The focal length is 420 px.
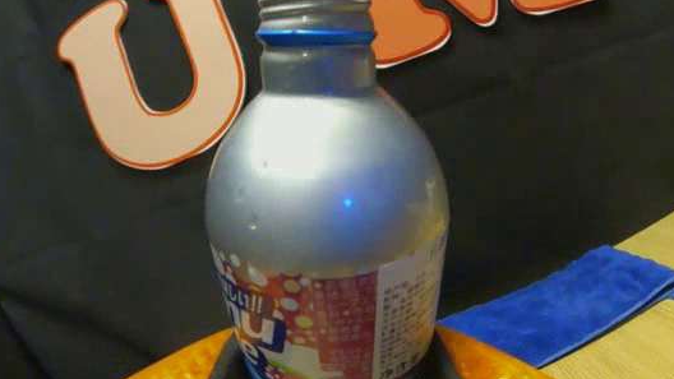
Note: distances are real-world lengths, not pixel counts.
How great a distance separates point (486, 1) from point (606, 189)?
14.14 inches

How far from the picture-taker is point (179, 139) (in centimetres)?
52.9

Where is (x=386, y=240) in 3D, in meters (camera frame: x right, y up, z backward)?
(0.011, -0.013, -0.088)

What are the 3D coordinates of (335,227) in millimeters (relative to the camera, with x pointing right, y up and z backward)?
(0, -9, -85)

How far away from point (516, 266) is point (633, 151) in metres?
0.278

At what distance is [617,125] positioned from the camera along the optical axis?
0.504 metres

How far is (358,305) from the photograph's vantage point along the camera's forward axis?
0.306ft

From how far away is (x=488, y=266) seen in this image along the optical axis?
0.535m

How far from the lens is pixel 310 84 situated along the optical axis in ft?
0.293

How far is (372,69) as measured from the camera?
0.095m

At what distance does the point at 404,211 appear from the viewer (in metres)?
0.090

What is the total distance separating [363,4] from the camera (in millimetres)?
87

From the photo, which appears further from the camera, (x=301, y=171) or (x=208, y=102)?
(x=208, y=102)

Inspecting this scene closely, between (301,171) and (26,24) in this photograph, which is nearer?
(301,171)

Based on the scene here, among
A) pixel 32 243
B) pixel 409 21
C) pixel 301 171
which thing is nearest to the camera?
pixel 301 171

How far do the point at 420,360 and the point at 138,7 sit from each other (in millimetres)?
635

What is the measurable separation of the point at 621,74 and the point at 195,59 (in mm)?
630
